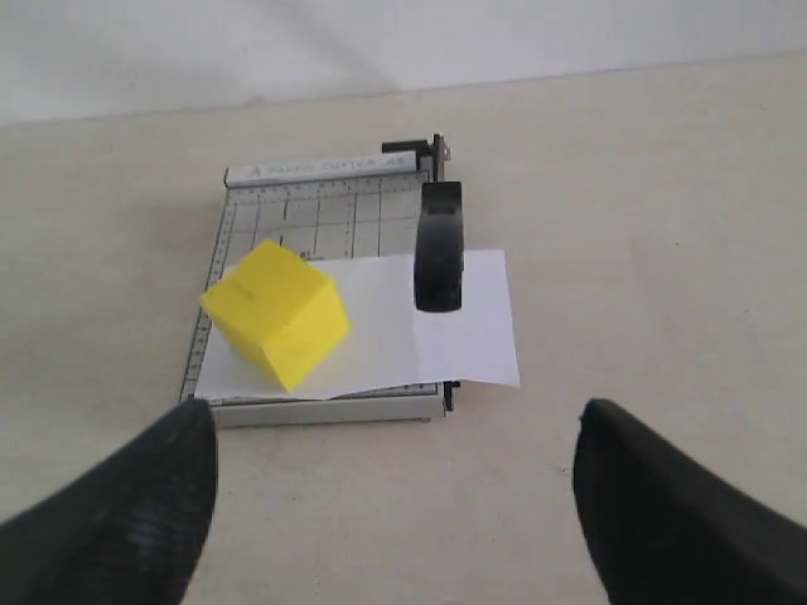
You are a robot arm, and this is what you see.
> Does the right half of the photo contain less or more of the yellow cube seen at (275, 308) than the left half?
Less.
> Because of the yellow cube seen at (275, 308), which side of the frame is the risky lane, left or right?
Left.
